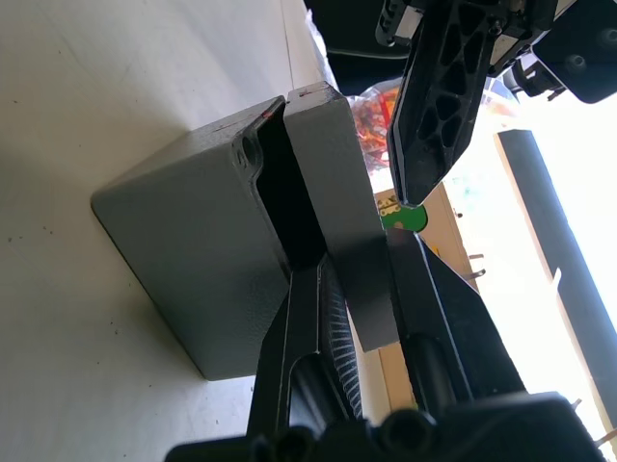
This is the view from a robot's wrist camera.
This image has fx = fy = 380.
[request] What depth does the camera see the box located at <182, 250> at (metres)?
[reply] approximately 0.093 m
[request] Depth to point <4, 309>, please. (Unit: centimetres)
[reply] approximately 6.7 cm
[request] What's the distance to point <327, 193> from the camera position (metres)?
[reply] approximately 0.087 m
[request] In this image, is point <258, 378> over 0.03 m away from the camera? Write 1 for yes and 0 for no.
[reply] 1
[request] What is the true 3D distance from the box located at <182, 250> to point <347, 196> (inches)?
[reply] approximately 1.7 in
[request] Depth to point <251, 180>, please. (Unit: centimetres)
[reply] approximately 8.5 cm
